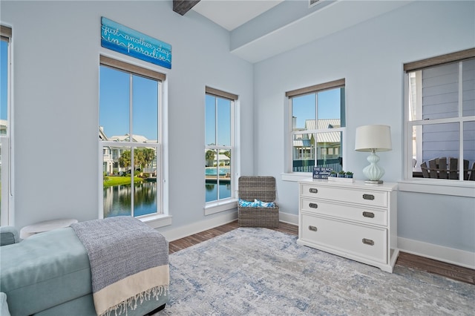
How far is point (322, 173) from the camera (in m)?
2.959
